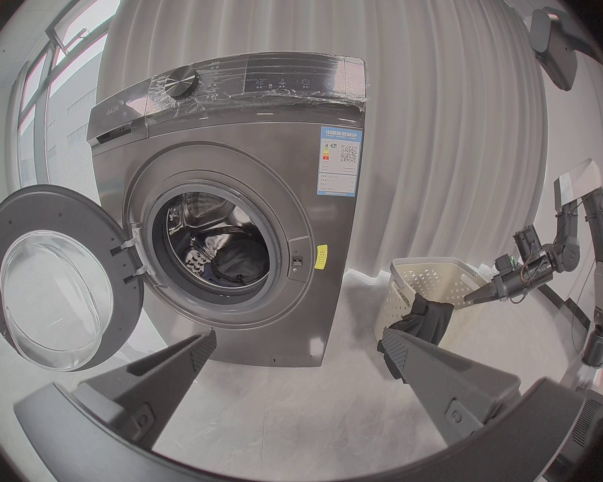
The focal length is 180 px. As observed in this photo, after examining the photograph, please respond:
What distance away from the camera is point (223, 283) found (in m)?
0.49

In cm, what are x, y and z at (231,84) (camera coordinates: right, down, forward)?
(-10.4, -23.9, 20.3)

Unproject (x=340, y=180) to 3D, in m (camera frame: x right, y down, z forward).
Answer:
(0.064, -0.100, 0.282)

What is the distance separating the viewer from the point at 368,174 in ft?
2.80

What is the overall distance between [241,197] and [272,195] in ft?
0.18

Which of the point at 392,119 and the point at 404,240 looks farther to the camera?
the point at 404,240

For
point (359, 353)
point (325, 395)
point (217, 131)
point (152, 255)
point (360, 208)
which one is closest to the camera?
point (217, 131)

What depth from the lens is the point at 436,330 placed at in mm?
378

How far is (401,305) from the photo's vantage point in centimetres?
49.5

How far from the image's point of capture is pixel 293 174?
27.7 cm

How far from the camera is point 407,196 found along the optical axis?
0.87 m

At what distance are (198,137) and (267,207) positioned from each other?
0.555 feet

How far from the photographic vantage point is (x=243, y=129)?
24.1cm

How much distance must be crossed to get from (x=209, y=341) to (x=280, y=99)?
0.982ft

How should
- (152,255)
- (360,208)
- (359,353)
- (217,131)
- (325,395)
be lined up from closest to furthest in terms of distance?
(217,131), (152,255), (325,395), (359,353), (360,208)

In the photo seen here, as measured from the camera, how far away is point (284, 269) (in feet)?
1.20

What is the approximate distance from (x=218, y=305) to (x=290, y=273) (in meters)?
0.21

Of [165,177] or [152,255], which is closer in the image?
[165,177]

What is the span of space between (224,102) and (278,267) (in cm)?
31.1

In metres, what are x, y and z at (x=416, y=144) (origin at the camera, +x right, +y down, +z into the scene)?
(0.583, -0.488, 0.738)

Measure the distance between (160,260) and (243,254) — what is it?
22.6 centimetres

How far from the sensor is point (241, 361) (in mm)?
524

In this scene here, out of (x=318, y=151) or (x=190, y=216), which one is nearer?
(x=318, y=151)
